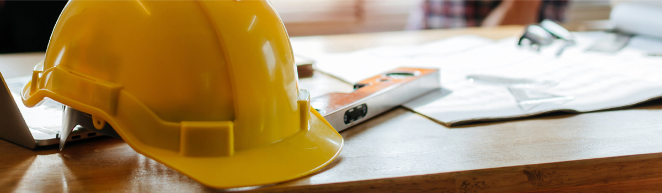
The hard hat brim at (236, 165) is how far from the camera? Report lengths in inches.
17 inches.
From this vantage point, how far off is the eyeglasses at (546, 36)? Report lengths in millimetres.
1149 millimetres.
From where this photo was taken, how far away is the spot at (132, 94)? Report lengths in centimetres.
43 centimetres.
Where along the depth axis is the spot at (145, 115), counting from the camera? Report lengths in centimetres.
43 centimetres.
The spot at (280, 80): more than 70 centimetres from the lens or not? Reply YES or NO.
NO.
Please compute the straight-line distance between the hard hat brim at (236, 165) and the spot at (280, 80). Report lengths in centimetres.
9 centimetres.
